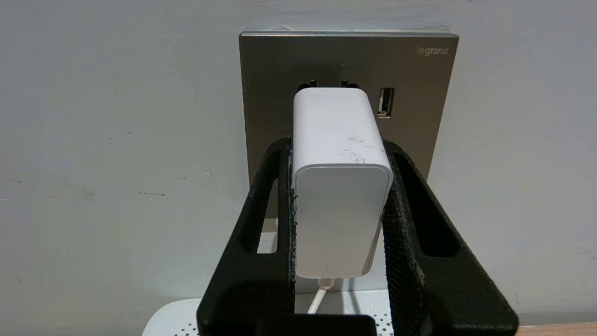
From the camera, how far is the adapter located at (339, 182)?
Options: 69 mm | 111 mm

111 mm

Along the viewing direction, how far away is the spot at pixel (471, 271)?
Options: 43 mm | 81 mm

81 mm

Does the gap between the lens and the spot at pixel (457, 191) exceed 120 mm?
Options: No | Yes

Yes

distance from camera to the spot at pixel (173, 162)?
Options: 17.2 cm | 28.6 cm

17.2 cm

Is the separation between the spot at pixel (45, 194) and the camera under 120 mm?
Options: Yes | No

No

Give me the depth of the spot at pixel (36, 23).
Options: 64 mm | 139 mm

139 mm

